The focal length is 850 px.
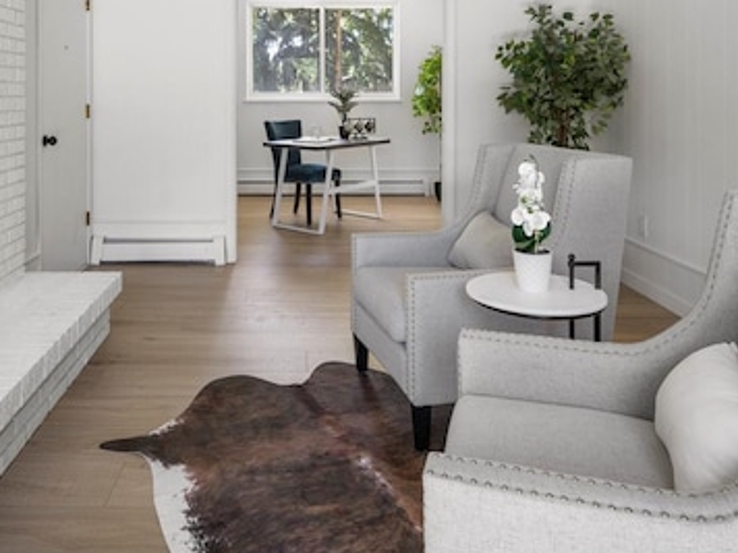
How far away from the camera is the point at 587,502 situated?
112 centimetres

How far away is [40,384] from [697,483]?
2043 mm

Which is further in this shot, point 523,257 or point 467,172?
point 467,172

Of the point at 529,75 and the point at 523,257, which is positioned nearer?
the point at 523,257

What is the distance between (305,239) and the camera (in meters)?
6.93

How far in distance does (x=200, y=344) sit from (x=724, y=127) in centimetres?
268

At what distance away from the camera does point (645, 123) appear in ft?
16.6

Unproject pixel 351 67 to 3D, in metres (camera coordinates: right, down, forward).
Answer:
(-0.21, -2.47, 9.83)

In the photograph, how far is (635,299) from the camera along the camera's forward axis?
194 inches

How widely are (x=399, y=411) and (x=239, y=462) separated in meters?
0.66

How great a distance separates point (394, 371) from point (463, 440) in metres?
1.19

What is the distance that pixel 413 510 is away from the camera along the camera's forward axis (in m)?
2.26

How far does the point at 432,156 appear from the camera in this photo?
32.6 ft

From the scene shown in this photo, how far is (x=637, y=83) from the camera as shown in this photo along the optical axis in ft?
16.9

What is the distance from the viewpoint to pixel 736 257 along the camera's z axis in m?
1.73

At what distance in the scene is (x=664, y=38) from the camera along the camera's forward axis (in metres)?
4.70

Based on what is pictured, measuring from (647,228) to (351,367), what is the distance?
8.00 ft

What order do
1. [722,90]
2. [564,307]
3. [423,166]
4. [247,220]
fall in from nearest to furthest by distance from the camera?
[564,307], [722,90], [247,220], [423,166]

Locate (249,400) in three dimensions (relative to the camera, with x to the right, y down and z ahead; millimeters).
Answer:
(-431, 445, 3078)

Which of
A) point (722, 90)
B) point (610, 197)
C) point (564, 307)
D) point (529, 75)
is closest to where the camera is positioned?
point (564, 307)

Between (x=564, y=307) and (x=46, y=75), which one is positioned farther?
(x=46, y=75)

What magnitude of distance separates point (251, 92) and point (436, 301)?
25.1 ft

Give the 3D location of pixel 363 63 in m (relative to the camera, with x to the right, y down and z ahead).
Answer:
(-0.06, -2.52, 9.83)
